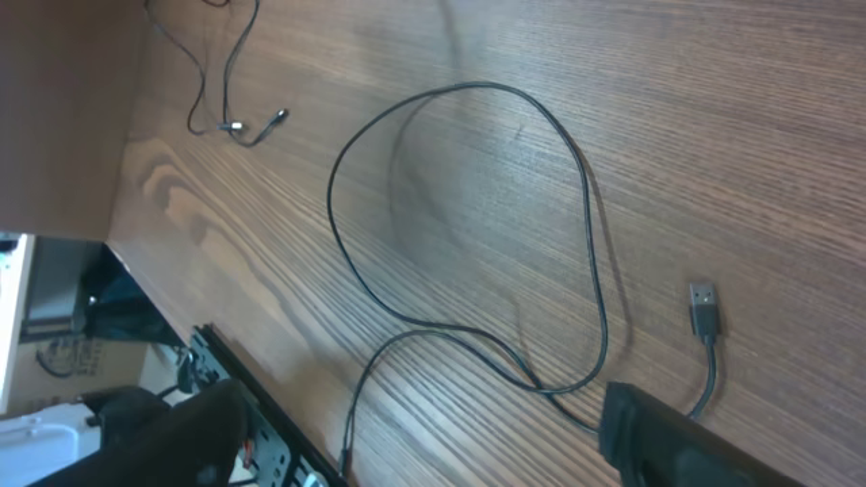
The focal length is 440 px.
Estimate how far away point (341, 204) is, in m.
0.435
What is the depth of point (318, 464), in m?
0.431
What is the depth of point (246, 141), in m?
0.540
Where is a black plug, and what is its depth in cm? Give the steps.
Position in the image: (705, 306)
Opposite edges: (704, 283), (704, 342)
Size in pixels = 342 - 283 = 59 px
Physical size ≈ 3.4 cm
Distance from the camera = focal length × physical size / size in pixels = 440 × 3.4 / 59 = 25.4 cm
